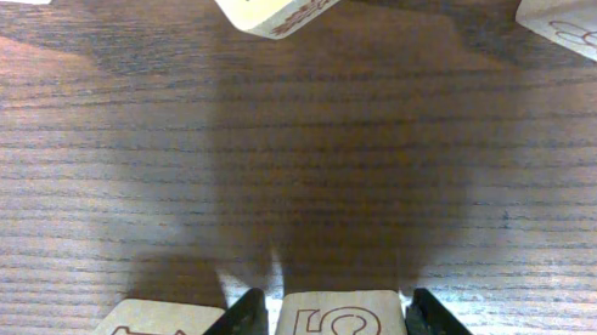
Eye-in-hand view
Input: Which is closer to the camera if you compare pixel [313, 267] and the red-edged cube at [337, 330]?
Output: red-edged cube at [337, 330]
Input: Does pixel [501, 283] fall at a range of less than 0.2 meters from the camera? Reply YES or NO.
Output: YES
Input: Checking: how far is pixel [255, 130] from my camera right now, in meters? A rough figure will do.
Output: 0.09
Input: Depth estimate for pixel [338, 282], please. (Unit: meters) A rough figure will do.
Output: 0.10
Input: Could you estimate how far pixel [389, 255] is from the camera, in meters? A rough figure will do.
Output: 0.10
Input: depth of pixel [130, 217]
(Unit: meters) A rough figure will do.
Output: 0.10
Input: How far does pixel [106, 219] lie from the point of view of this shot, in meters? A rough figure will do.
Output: 0.10
